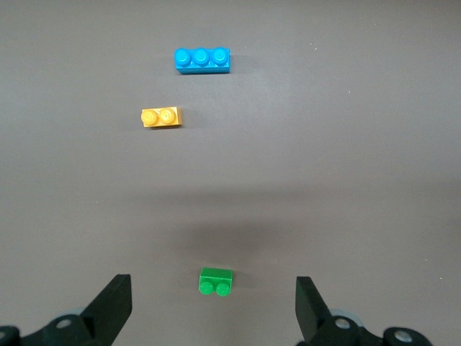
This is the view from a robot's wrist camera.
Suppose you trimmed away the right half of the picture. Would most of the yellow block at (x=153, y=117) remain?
yes
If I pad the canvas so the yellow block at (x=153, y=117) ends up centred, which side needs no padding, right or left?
right
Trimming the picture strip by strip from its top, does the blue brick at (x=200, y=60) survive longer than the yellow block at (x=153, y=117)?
no
